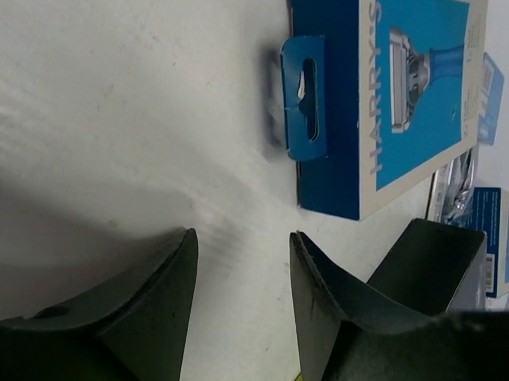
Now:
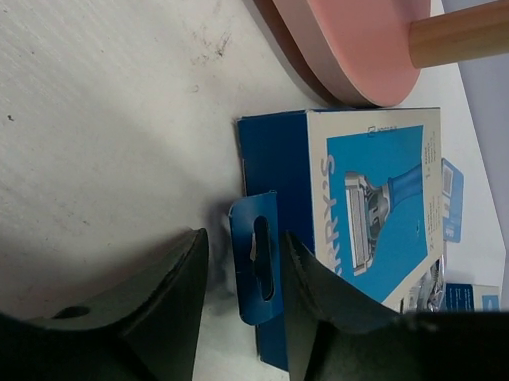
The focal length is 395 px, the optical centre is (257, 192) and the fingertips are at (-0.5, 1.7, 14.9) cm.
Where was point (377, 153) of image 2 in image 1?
[422, 18]
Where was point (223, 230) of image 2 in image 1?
[272, 77]
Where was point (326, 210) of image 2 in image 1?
[371, 56]
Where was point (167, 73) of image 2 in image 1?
out of view
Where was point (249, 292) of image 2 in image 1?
[296, 128]
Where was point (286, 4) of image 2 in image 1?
out of view
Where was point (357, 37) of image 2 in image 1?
out of view
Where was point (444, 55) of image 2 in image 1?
out of view
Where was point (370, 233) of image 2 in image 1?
[409, 97]
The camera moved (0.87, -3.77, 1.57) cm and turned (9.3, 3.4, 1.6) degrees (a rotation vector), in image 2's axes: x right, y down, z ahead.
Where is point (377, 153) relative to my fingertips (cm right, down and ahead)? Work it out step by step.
Same point in image 1: (422, 18)
Lens distortion: small
Without the rotation = (422, 18) rotated by (-9.3, -3.4, -1.6) degrees = (383, 89)
Parallax in y = 89 − 153 = -64 px
Pixels from centre = 89 − 192 = -103 px
Depth = (focal length × move down − pixels from centre × move ahead) ÷ parallax = (395 × (-3.77) − (-103) × 1.57) ÷ (-64) = (-1489.15 − (-161.71)) ÷ (-64) = -1327.44 ÷ (-64) = 20.7 cm
Right of the camera = (x − centre x) × depth ÷ focal length = (377 − 257) × 20.7 ÷ 395 = 6.3 cm
Down from the camera = (y − centre y) × depth ÷ focal length = (153 − 192) × 20.7 ÷ 395 = -2.0 cm
Offset = (right, down, depth) − fingertips = (6.3, -2.0, 20.7) − (-0.5, 1.7, 14.9) = (6.8, -3.7, 5.8) cm
Between the fingers? no
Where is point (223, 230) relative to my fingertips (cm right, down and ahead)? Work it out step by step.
Same point in image 1: (272, 77)
Lens distortion: small
Without the rotation = (272, 77) rotated by (-9.3, -3.4, -1.6) degrees = (246, 144)
Parallax in y = 144 − 230 = -86 px
Pixels from centre = 144 − 192 = -48 px
Depth = (focal length × move down − pixels from centre × move ahead) ÷ parallax = (395 × (-3.77) − (-48) × 1.57) ÷ (-86) = (-1489.15 − (-75.36)) ÷ (-86) = -1413.79 ÷ (-86) = 16.4 cm
Right of the camera = (x − centre x) × depth ÷ focal length = (223 − 257) × 16.4 ÷ 395 = -1.4 cm
Down from the camera = (y − centre y) × depth ÷ focal length = (230 − 192) × 16.4 ÷ 395 = 1.6 cm
Offset = (right, down, depth) − fingertips = (-1.4, 1.6, 16.4) − (-0.5, 1.7, 14.9) = (-0.9, -0.1, 1.5) cm
Between the fingers? maybe
